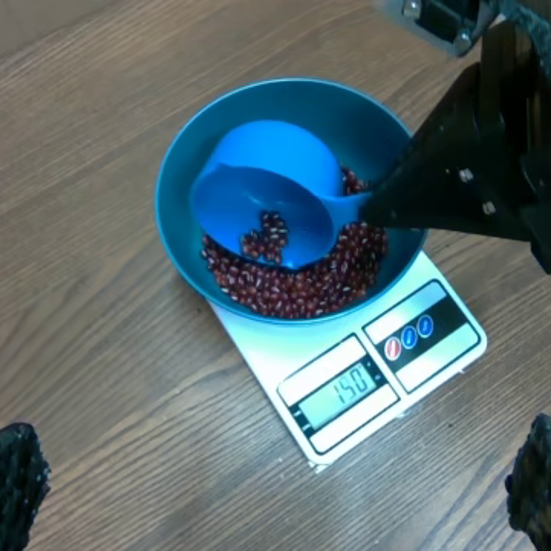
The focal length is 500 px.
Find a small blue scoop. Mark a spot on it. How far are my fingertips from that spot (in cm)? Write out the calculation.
Where the fingertips would meet: pixel (281, 453), depth ≈ 9.5 cm
Small blue scoop: pixel (273, 170), depth ≈ 24.9 cm
Ahead = object depth - fingertip depth = 24.9 - 9.5 = 15.4 cm
Right of the fingertips ≈ -0.6 cm
Down from the fingertips ≈ -8.7 cm
Total distance = sqrt(ahead^2 + right^2 + down^2) = sqrt(15.4^2 + (-0.6)^2 + (-8.7)^2) = 17.7 cm
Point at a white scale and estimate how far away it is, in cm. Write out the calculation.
Pixel: (343, 369)
Opposite edges: (264, 389), (439, 274)
Size in the image = sqrt((439 - 264)^2 + (389 - 274)^2) = 209 px
Real size ≈ 15.1 cm
Depth = focal length * real size / size in the image = 500 * 15.1 / 209 = 36.1 cm
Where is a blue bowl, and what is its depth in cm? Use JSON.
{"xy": [351, 121], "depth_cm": 34.2}
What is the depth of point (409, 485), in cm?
33.3
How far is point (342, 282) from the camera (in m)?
0.331
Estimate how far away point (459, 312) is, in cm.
35.6
